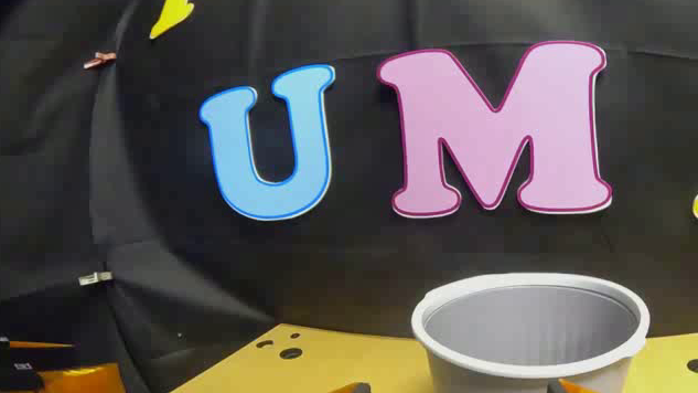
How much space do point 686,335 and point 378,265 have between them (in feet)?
2.060

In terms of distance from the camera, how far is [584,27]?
1.337ft

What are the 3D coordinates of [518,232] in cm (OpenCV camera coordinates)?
(27.8, 6.5, 53.0)

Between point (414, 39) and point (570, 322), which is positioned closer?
point (570, 322)

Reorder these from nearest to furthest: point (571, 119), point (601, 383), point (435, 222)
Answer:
1. point (601, 383)
2. point (571, 119)
3. point (435, 222)

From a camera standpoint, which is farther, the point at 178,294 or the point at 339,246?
the point at 178,294

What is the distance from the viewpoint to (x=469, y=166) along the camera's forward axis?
54.8 centimetres

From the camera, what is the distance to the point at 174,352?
34.68 inches

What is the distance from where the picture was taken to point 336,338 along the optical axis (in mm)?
745

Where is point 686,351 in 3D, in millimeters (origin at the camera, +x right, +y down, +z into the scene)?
(535, 285, 323)

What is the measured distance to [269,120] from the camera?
0.698 meters

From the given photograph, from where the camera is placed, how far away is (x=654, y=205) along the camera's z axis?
1.338 ft

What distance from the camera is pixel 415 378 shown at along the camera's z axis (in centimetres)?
52.5

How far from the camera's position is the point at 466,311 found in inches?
13.52

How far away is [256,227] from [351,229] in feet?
0.784

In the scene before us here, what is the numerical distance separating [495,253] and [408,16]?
19.51 inches

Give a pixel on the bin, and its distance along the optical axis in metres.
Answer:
(523, 375), 0.167 metres

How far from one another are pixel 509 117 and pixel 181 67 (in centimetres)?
79.9
